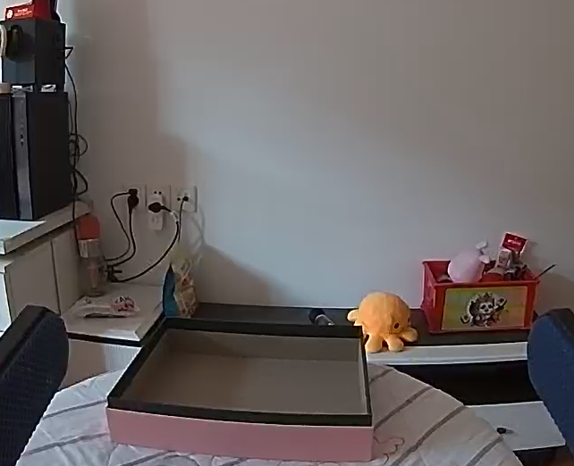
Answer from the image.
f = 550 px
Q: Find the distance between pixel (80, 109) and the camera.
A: roughly 1.713 meters
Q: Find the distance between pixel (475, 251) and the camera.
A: roughly 1.577 meters
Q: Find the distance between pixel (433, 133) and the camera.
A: roughly 1.649 meters
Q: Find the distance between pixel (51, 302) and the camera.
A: roughly 1.513 meters
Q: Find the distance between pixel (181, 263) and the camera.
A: roughly 1.663 meters
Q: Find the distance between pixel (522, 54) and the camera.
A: roughly 1.574 meters
